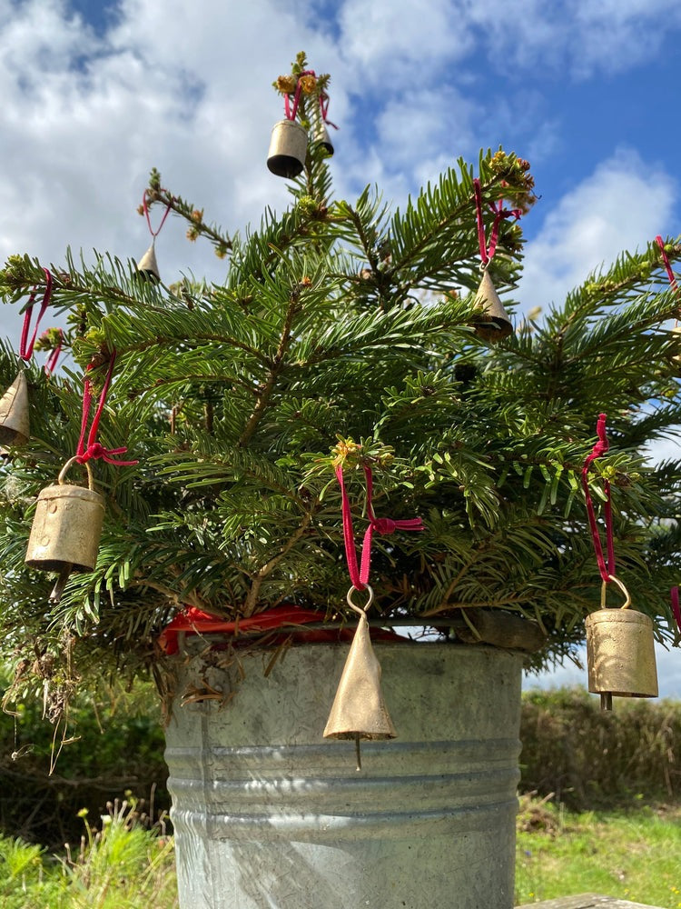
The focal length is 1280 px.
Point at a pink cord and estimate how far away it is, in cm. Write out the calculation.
Location: (606, 510)
Edge pixels: (598, 417), (606, 583)
Size in the image = √((606 - 598)² + (583 - 417)²) = 166 px
Physical size ≈ 8.9 cm
Depth = focal length · physical size / size in the image = 1280 · 8.9 / 166 = 68.6 cm
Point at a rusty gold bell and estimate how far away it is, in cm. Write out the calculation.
Location: (360, 692)
Edge pixels: (359, 768), (368, 586)
Size in the image = √((368 - 359)² + (768 - 586)²) = 182 px
Physical size ≈ 9.0 cm
Depth = focal length · physical size / size in the image = 1280 · 9.0 / 182 = 63.3 cm
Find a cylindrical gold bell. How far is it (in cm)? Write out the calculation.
Location: (66, 526)
Edge pixels: (54, 571), (86, 464)
Size in the image = √((86 - 54)² + (571 - 464)²) = 112 px
Physical size ≈ 5.9 cm
Depth = focal length · physical size / size in the image = 1280 · 5.9 / 112 = 67.4 cm
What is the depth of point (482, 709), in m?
0.84
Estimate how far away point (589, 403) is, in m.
0.82
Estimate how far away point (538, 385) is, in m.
0.84
